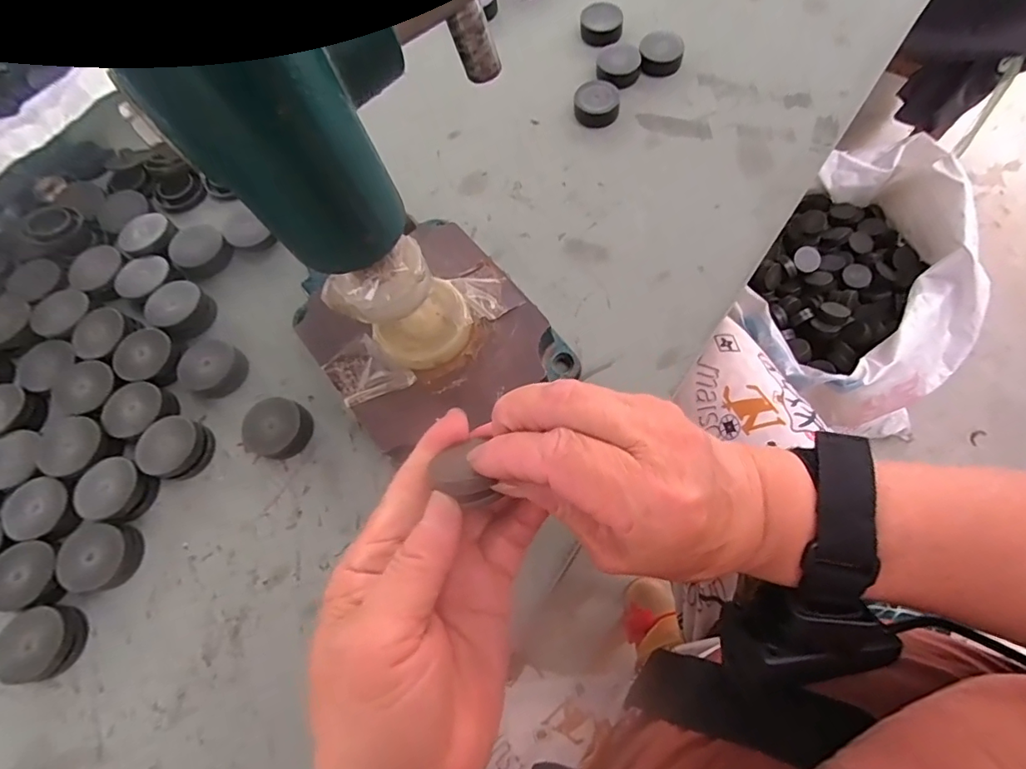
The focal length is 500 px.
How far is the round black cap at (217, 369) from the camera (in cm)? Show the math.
Endpoints: (176, 370), (249, 369)
Physical span ~ 4.3 cm
Span in pixels = sqrt((249 - 176)**2 + (370 - 369)**2) = 73 px
Depth = focal length * physical span / span in pixels = 500 * 4.3 / 73 = 29.5 cm
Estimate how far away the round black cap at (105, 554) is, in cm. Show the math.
Endpoints: (56, 557), (143, 557)
Physical span ~ 4.6 cm
Span in pixels = 143 - 56 = 87 px
Depth = focal length * physical span / span in pixels = 500 * 4.6 / 87 = 26.4 cm
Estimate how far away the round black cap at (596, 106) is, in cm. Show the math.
Endpoints: (595, 79), (595, 128)
Physical span ~ 3.6 cm
Span in pixels = 128 - 79 = 49 px
Depth = focal length * physical span / span in pixels = 500 * 3.6 / 49 = 36.7 cm
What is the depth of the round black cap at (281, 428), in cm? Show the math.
Endpoints: (241, 428), (314, 428)
Physical span ~ 4.1 cm
Span in pixels = 314 - 241 = 73 px
Depth = focal length * physical span / span in pixels = 500 * 4.1 / 73 = 28.1 cm
